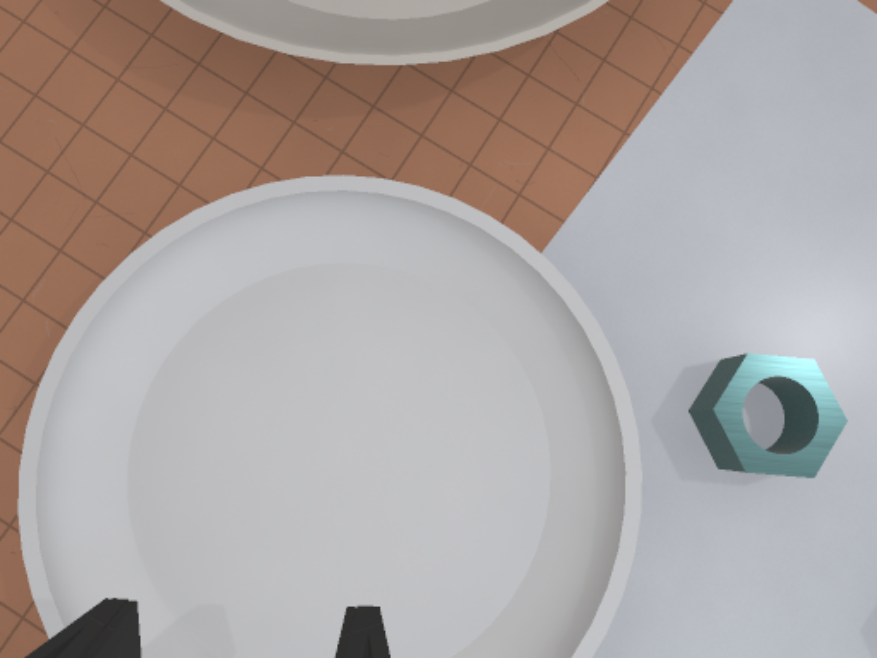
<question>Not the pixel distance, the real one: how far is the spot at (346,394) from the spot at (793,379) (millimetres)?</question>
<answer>123</answer>
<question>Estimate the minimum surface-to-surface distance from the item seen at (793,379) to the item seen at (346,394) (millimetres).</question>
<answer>22</answer>
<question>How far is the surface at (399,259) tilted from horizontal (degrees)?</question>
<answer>23</answer>
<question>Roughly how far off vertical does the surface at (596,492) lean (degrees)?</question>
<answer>54</answer>
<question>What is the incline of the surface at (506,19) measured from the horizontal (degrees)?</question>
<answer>39</answer>
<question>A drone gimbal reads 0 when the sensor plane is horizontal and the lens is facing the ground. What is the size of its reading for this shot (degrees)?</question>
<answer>9</answer>
